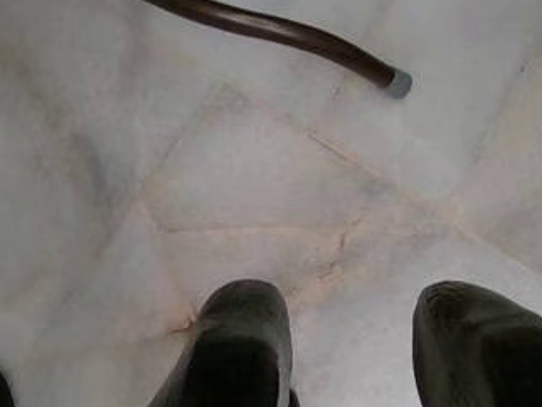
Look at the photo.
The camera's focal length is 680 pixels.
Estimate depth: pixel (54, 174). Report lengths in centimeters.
67.3

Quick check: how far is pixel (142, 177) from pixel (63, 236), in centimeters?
9.7

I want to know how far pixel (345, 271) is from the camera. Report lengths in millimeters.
644

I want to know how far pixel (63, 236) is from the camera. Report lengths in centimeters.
65.9

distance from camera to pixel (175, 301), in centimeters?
64.2

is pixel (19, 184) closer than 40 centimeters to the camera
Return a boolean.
false

